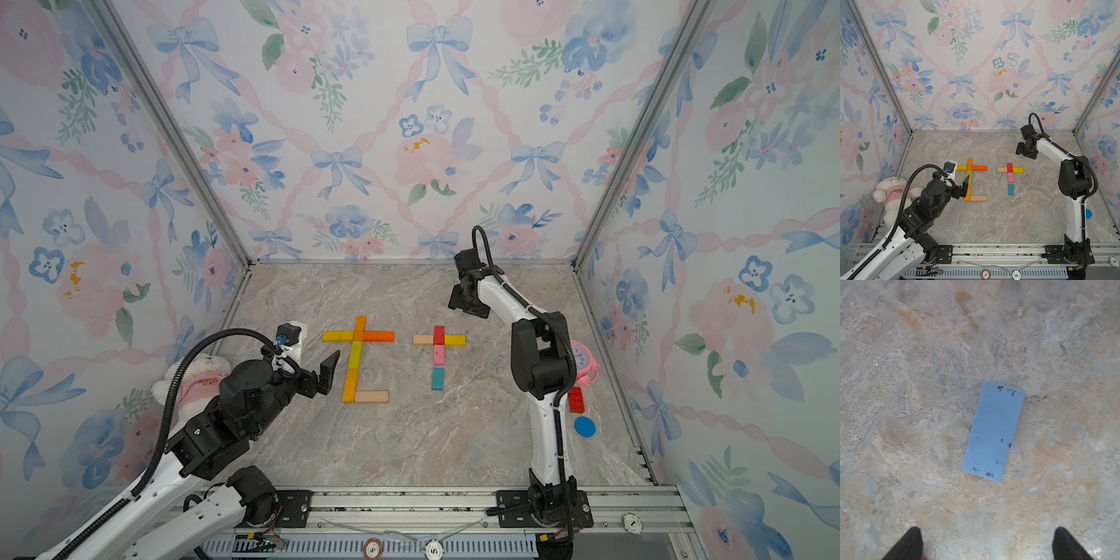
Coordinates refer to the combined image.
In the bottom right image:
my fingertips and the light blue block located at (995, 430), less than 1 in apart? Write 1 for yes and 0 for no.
0
